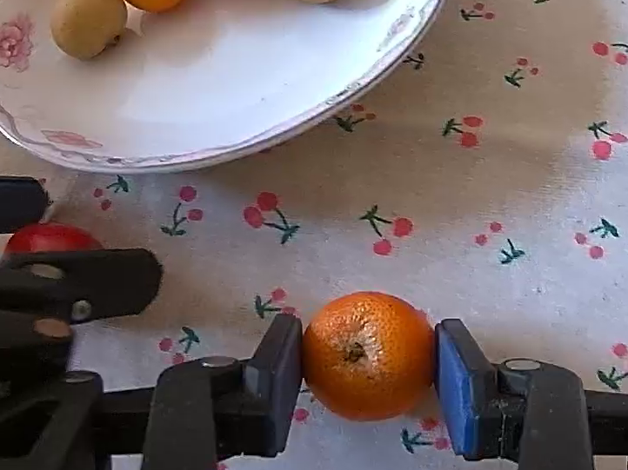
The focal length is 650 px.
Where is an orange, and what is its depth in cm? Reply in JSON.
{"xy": [365, 348], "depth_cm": 13.7}
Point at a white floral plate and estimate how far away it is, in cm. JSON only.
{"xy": [230, 75], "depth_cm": 22.8}
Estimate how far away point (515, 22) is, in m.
0.235
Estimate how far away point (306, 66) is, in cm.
22.5
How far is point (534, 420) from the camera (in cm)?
8.0
